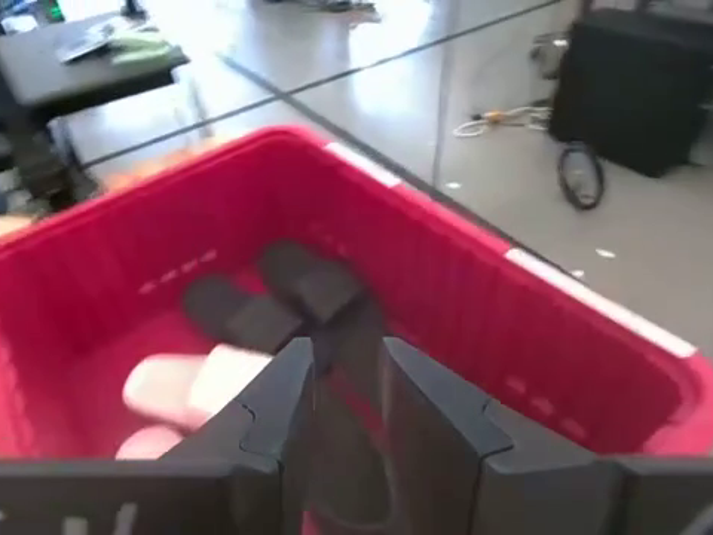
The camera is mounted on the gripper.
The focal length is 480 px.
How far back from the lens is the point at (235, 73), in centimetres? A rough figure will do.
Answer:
352 centimetres
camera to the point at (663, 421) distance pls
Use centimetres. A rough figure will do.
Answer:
37 centimetres
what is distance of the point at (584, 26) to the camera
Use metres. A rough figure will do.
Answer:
2.16 metres
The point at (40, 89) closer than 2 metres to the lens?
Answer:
Yep
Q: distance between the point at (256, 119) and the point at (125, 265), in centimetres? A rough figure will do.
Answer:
257 centimetres
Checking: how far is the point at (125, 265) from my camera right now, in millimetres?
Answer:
589 millimetres
